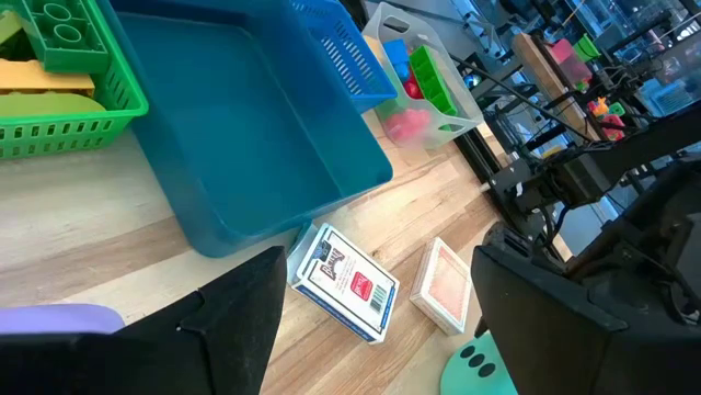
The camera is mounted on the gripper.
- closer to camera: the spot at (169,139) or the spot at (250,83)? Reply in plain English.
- Going with the spot at (169,139).
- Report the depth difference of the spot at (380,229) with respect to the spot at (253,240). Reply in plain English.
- 14.9 centimetres.
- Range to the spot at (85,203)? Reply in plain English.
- I'd say 22.8 centimetres.
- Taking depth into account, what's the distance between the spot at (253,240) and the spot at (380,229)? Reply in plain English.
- 17.9 centimetres or so.
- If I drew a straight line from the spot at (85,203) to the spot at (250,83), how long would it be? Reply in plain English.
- It's about 20.4 centimetres.
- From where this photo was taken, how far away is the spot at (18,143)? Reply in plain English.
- Close to 20.0 centimetres.
